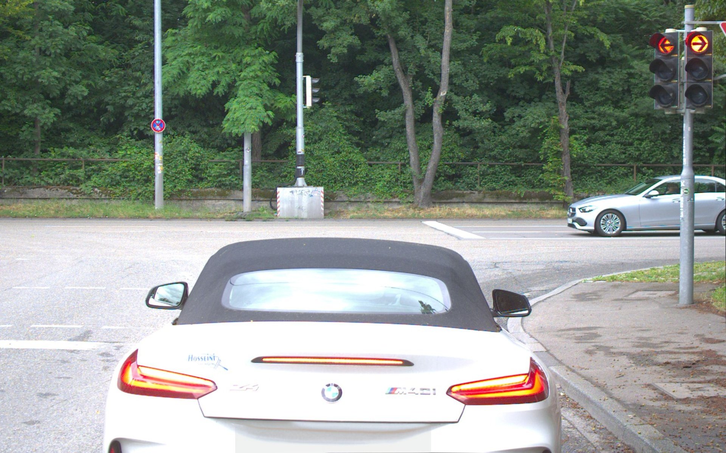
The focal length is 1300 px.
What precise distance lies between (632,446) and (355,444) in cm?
394

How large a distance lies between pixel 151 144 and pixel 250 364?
1499 inches

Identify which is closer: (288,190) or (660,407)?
(660,407)

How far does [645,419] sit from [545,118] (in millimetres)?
32225

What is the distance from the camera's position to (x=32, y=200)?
4056cm

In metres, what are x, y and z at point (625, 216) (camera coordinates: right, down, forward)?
(6.16, -0.13, 30.10)

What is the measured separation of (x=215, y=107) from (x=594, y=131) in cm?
1250

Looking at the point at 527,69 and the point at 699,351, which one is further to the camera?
the point at 527,69

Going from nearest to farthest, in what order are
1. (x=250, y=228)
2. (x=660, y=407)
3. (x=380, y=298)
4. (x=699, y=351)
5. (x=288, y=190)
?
(x=380, y=298) < (x=660, y=407) < (x=699, y=351) < (x=250, y=228) < (x=288, y=190)

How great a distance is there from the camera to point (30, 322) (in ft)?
44.7

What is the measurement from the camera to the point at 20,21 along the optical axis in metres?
45.7

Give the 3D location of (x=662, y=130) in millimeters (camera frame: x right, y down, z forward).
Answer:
(9553, -2882, 40988)

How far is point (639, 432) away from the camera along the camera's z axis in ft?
26.3

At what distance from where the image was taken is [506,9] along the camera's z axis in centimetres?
4338

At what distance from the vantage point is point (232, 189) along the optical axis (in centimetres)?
4082

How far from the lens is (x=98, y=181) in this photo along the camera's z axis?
1615 inches

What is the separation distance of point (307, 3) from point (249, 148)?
199 inches

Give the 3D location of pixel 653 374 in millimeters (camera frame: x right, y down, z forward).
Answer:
(2379, 1232, 10535)

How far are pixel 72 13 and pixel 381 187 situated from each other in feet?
36.5

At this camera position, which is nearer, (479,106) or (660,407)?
(660,407)

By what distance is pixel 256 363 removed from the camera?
4.66 m

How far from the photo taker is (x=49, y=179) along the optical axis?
134 ft

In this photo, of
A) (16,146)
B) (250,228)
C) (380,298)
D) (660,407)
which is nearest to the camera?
(380,298)
